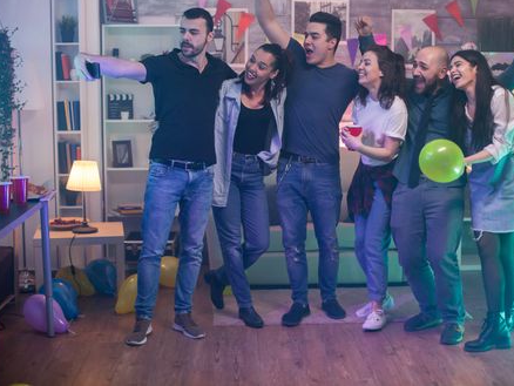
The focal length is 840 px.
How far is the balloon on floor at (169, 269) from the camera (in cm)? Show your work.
Edge pixels: (170, 255), (167, 287)
Actual span ≈ 20.5 cm
Span in the image = √((170 - 167)² + (287 - 255)²) = 32 px
Distance = focal length · actual span / span in the image = 840 · 20.5 / 32 = 538.1 cm
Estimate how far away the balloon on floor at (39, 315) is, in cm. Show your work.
Edge pixels: (23, 314), (64, 314)
Actual span ≈ 20.6 cm
Span in the image = 64 - 23 = 41 px
Distance = focal length · actual span / span in the image = 840 · 20.6 / 41 = 422.0 cm
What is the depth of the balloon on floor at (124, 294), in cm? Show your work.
Edge pixels: (129, 275), (123, 314)
Actual span ≈ 22.0 cm
Span in the image = √((129 - 123)² + (314 - 275)²) = 39 px
Distance = focal length · actual span / span in the image = 840 · 22.0 / 39 = 473.8 cm
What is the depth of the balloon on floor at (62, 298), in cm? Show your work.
Edge pixels: (43, 284), (77, 317)
Actual span ≈ 25.6 cm
Span in the image = √((77 - 43)² + (317 - 284)²) = 47 px
Distance = focal length · actual span / span in the image = 840 · 25.6 / 47 = 457.5 cm
